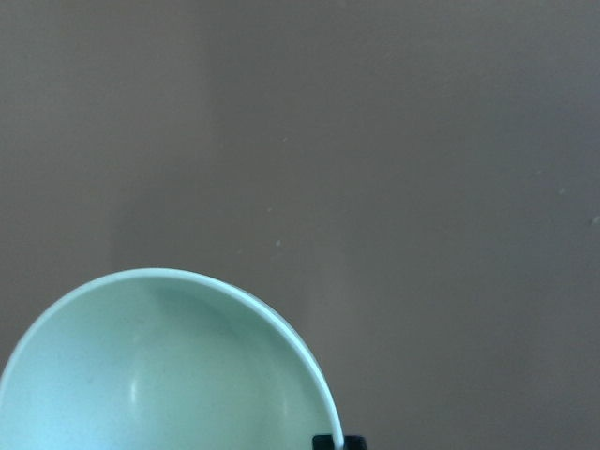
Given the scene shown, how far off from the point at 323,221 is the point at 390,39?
111 mm

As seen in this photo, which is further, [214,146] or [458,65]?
[214,146]

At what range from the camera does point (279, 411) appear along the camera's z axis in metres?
0.194

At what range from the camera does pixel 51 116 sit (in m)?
0.315

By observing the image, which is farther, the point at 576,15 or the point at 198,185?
the point at 198,185

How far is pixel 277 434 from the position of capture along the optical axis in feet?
0.629

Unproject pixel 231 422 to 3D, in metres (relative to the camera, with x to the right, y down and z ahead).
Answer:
(-0.031, 0.089, 0.193)

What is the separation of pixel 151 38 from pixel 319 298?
0.672 feet

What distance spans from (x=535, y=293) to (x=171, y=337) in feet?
0.610

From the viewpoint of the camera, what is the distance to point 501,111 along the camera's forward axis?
0.760 feet

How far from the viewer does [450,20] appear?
0.238m

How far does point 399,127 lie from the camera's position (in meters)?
0.247

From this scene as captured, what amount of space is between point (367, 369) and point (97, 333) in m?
0.149

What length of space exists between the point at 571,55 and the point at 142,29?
0.852 ft

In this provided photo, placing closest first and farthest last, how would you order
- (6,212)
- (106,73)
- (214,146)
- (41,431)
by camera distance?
1. (41,431)
2. (214,146)
3. (106,73)
4. (6,212)

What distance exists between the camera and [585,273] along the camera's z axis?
222 mm

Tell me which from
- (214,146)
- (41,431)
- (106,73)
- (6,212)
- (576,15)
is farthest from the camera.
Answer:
(6,212)

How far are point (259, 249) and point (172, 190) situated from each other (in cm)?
7.2

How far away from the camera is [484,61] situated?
234mm

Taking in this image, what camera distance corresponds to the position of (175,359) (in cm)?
19.3

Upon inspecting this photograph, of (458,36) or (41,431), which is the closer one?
(41,431)

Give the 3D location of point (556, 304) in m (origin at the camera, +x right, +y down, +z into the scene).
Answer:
(0.133, 0.042, 0.226)

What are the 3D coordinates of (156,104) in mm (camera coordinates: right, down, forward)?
(-97, -80, 291)
